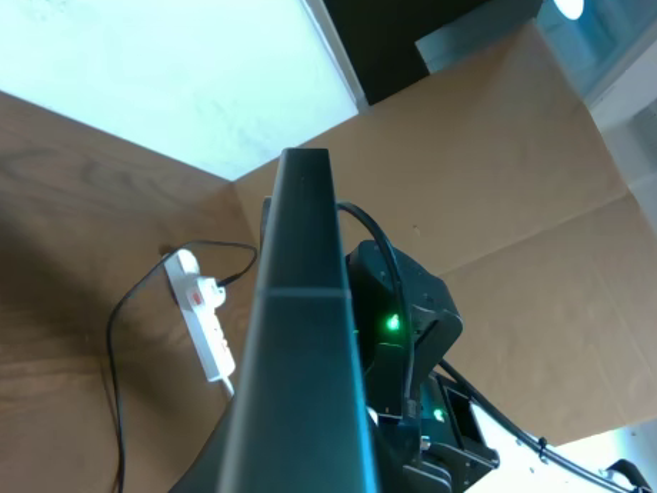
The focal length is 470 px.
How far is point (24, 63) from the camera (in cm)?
52.1
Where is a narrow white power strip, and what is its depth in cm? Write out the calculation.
Location: (199, 293)
Edge pixels: (182, 249), (231, 374)
Apparent span = sqrt((231 - 182)^2 + (374 - 249)^2) = 134 px
Physical span ≈ 20.8 cm
Distance from the camera = focal length * physical span / apparent span = 470 * 20.8 / 134 = 73.0 cm
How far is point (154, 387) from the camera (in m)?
0.574
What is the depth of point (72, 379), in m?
0.462
